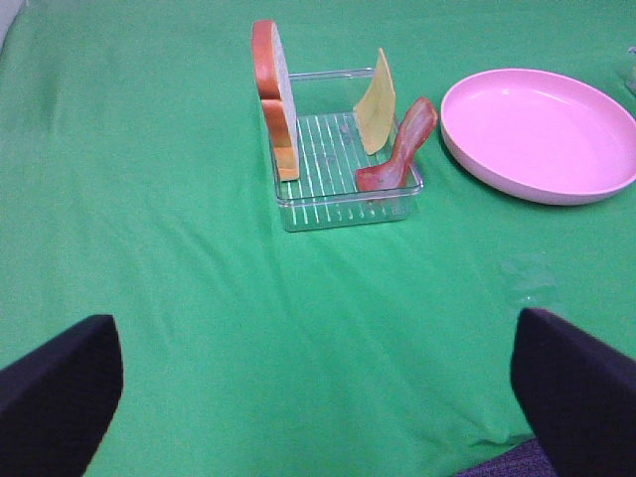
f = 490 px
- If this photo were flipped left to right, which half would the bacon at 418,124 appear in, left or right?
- Left.
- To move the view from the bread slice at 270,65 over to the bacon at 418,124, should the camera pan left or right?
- Right.
